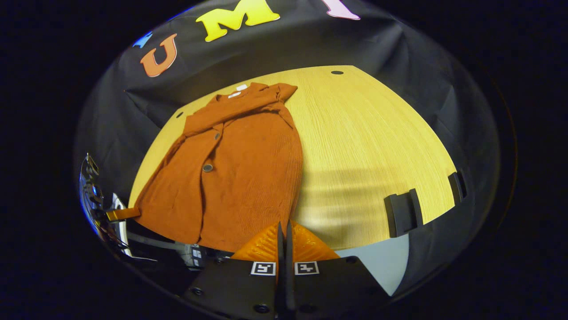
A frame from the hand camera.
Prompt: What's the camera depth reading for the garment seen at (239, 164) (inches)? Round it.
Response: 11 inches

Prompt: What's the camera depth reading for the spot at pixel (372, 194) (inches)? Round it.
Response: 7 inches

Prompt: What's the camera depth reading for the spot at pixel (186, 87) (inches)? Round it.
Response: 22 inches

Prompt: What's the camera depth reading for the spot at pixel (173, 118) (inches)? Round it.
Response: 25 inches

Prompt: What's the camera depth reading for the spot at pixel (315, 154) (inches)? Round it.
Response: 10 inches

